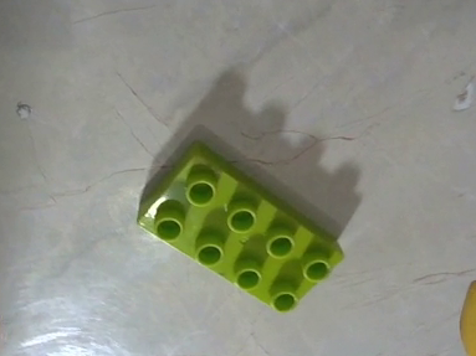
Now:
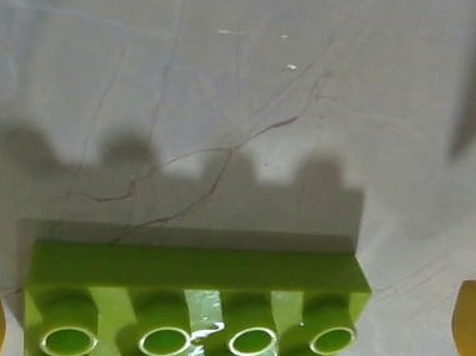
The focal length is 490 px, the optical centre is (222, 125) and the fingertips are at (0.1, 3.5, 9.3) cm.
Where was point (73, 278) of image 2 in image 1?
[215, 165]
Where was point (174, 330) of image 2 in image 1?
[251, 215]
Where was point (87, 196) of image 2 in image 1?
[239, 129]
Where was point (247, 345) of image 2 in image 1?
[276, 249]
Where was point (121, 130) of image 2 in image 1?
[278, 103]
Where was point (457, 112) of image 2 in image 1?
[423, 176]
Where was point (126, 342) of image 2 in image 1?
[208, 221]
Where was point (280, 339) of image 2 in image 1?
[285, 262]
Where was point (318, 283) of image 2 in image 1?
[321, 236]
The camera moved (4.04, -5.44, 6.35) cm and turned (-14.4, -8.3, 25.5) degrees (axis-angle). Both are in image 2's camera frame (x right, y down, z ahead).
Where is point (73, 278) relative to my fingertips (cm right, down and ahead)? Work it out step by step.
Match in image 1: (215, 165)
Lens distortion: small
Without the rotation = (215, 165) rotated by (14.4, 8.3, -25.5) degrees = (276, 28)
Parallax in y = 28 - 278 = -250 px
Pixels from centre = 28 - 125 = -97 px
Depth = (focal length · move down - pixels from centre · move ahead) / parallax = (490 · (-5.44) - (-97) · 6.35) / (-250) = (-2665.6 - (-615.95)) / (-250) = -2049.65 / (-250) = 8.2 cm
Right of the camera = (x - centre x) · depth / focal length = (73 - 222) · 8.2 / 490 = -2.5 cm
Down from the camera = (y - centre y) · depth / focal length = (278 - 125) · 8.2 / 490 = 2.6 cm
Offset = (right, down, depth) - fingertips = (-2.5, 2.6, 8.2) - (0.1, 3.5, 9.3) = (-2.6, -0.9, -1.1) cm
Between the fingers? maybe
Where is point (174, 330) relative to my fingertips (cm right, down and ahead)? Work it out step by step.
Match in image 1: (251, 215)
Lens distortion: small
Without the rotation = (251, 215) rotated by (14.4, 8.3, -25.5) degrees = (330, 58)
Parallax in y = 58 - 330 = -272 px
Pixels from centre = 58 - 125 = -67 px
Depth = (focal length · move down - pixels from centre · move ahead) / parallax = (490 · (-5.44) - (-67) · 6.35) / (-272) = (-2665.6 - (-425.45)) / (-272) = -2240.15 / (-272) = 8.2 cm
Right of the camera = (x - centre x) · depth / focal length = (174 - 222) · 8.2 / 490 = -0.8 cm
Down from the camera = (y - centre y) · depth / focal length = (330 - 125) · 8.2 / 490 = 3.4 cm
Offset = (right, down, depth) - fingertips = (-0.8, 3.4, 8.2) - (0.1, 3.5, 9.3) = (-0.9, -0.1, -1.1) cm
Between the fingers? yes
